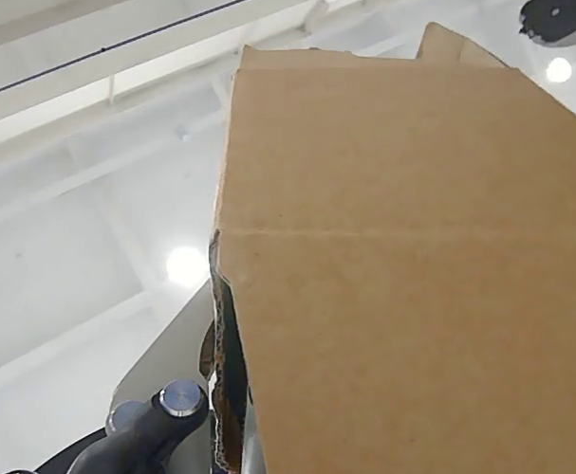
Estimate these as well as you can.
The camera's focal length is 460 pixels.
From the lens, the spot at pixel (155, 173) is about 3.67 metres away.
Relative to the camera, the spot at pixel (88, 387) sits at a depth of 3.33 metres.
The distance from the camera to the spot at pixel (137, 328) is 3.50 metres.
The depth of the spot at pixel (94, 321) is 3.39 metres.
The photo places the spot at pixel (569, 70) at a depth of 4.31 metres.
The photo places the spot at pixel (142, 113) at a depth of 3.65 metres.
Taking depth into account, the spot at pixel (155, 173) and the spot at pixel (88, 387) are 1.76 metres apart.
Measured from the camera, the spot at pixel (202, 138) is 3.79 metres away.
